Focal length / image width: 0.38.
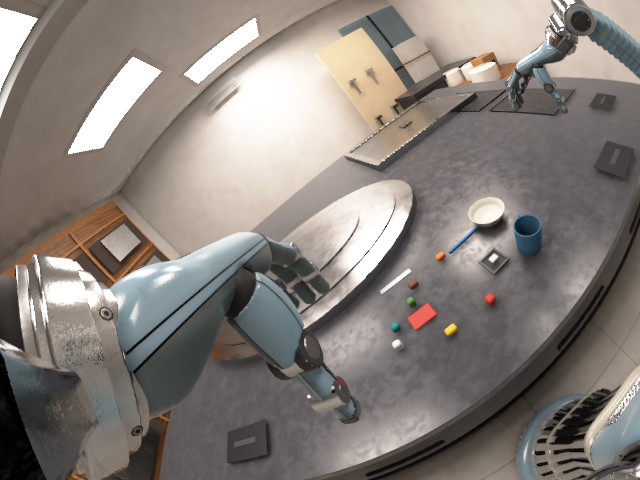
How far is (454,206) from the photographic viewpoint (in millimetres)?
855

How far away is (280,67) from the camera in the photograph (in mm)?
3094

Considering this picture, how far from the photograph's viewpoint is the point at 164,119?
2786 mm

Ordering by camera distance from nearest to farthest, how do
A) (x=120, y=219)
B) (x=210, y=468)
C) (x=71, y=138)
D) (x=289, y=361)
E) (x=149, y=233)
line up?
(x=289, y=361), (x=210, y=468), (x=71, y=138), (x=120, y=219), (x=149, y=233)

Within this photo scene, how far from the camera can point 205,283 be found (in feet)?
0.246

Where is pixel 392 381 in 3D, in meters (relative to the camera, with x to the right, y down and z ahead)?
(0.190, 0.371, 0.539)

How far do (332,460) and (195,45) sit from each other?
3.225 metres

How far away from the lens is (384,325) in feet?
2.289

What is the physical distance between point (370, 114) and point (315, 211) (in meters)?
2.177

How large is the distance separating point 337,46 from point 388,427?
381.3cm

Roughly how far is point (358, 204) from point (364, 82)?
8.592 ft

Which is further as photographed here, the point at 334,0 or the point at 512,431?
the point at 334,0

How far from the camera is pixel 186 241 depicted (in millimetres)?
3980

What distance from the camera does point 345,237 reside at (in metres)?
1.105

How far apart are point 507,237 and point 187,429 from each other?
1603 mm

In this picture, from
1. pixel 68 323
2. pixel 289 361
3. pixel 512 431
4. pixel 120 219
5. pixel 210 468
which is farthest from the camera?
pixel 120 219

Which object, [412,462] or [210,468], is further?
[412,462]

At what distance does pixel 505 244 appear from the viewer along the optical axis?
0.581 m

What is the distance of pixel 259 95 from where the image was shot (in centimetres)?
323.5

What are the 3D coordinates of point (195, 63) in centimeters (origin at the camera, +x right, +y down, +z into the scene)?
(-149.2, -211.5, 207.8)

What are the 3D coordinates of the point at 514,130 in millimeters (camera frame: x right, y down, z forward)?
(1010, -569, 875)

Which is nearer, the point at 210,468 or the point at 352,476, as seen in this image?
the point at 210,468

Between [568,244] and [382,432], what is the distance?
2.293ft
